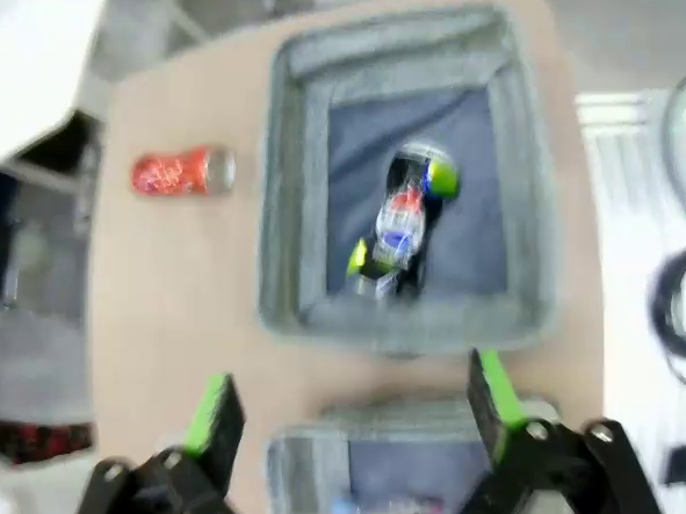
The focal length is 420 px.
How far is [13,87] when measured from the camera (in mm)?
723

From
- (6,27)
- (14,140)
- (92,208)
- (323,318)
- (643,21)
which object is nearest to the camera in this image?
(323,318)

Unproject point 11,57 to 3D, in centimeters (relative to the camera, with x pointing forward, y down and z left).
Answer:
(77.9, -54.1, 88.5)

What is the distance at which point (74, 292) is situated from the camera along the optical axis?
1743mm

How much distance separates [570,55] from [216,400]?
4.678ft

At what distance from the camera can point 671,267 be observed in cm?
38.7

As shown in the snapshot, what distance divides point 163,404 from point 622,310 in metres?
0.550

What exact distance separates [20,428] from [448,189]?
3.878ft

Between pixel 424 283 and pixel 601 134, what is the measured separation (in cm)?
32.9

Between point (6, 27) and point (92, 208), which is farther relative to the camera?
point (92, 208)

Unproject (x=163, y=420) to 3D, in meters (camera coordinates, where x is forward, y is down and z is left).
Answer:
(0.433, 0.190, 0.208)

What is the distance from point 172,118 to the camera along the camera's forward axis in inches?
19.55

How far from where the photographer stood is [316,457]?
351 mm

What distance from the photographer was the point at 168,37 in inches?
66.68

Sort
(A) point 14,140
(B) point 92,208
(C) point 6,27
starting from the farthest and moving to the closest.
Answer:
(B) point 92,208 > (C) point 6,27 > (A) point 14,140

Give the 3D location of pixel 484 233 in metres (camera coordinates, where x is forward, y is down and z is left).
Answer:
(0.345, -0.020, -0.121)

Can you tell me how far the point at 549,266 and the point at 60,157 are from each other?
220.8 cm

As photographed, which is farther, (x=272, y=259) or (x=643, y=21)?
(x=643, y=21)

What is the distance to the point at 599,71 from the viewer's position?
1.064m

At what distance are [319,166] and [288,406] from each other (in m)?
0.235

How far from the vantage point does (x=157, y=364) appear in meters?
0.446

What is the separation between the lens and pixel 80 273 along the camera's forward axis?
173.9cm

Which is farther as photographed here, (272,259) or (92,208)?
(92,208)
